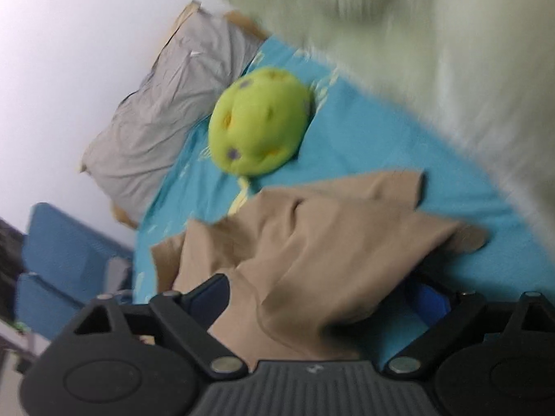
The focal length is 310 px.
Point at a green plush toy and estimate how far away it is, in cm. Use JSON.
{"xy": [259, 121], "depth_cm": 29.5}
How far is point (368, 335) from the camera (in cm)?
12.7
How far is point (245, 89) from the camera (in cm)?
30.7
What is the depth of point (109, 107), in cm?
86.2
